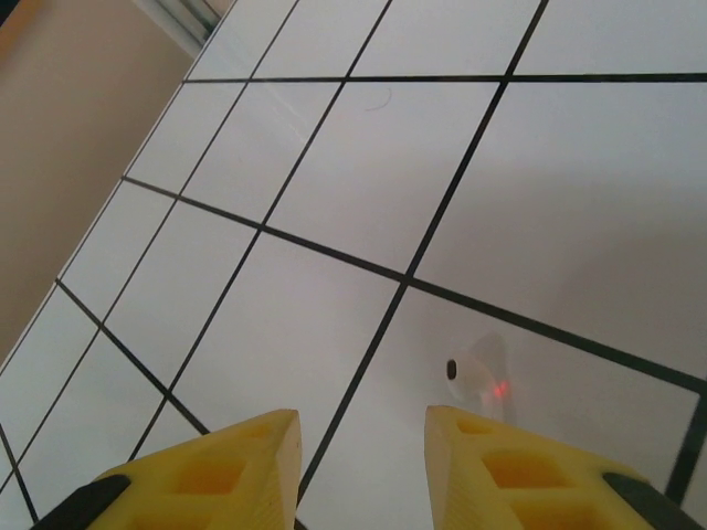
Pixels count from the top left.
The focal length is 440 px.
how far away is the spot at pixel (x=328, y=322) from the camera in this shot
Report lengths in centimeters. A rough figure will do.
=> 19 cm.
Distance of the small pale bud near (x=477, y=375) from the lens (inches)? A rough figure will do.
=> 6 in.
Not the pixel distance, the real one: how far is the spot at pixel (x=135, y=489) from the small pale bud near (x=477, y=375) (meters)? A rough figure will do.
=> 0.11 m.
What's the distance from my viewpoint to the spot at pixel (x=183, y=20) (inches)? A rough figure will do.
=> 17 in.
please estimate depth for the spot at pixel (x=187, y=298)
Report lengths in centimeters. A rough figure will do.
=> 25 cm.
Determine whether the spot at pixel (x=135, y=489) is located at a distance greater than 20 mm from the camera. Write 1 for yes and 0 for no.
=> 1
